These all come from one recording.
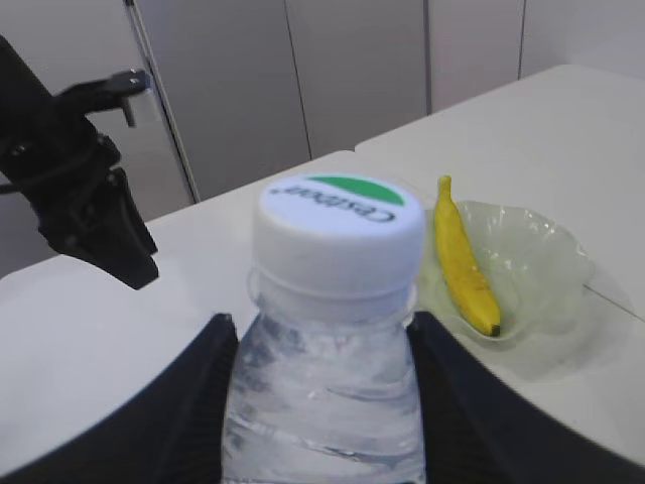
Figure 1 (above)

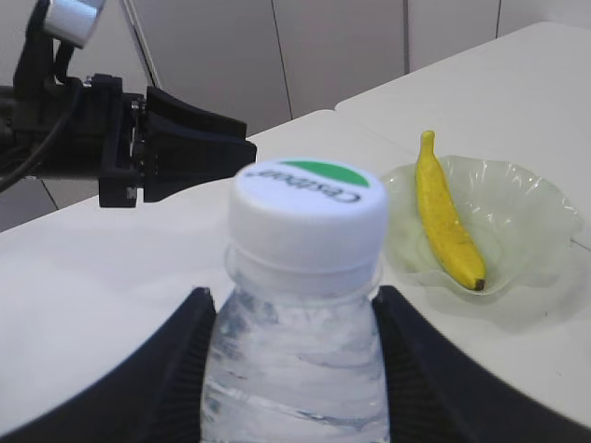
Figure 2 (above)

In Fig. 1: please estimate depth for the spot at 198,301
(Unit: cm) Along the camera's viewing axis, the spot at 198,301 is 62.8 cm out.
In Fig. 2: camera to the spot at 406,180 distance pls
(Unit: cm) Along the camera's viewing axis, the spot at 406,180 is 57.2 cm out.
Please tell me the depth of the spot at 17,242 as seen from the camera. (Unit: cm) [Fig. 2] The spot at 17,242 is at a depth of 68.4 cm.
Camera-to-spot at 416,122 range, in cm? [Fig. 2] The camera is separated from the spot at 416,122 by 77.5 cm.
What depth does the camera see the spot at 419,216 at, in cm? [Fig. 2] Along the camera's viewing axis, the spot at 419,216 is 56.2 cm out.
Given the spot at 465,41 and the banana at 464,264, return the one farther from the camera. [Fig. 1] Between the spot at 465,41 and the banana at 464,264, the one lying at greater depth is the spot at 465,41.
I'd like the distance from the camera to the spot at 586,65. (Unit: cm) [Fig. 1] From where the picture was taken, the spot at 586,65 is about 113.4 cm away.
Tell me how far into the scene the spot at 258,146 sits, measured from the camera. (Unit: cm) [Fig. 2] Relative to the camera, the spot at 258,146 sits at a depth of 80.2 cm.
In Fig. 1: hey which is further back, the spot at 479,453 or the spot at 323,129 Comparing how far the spot at 479,453 and the spot at 323,129 are from the camera, the farther is the spot at 323,129.
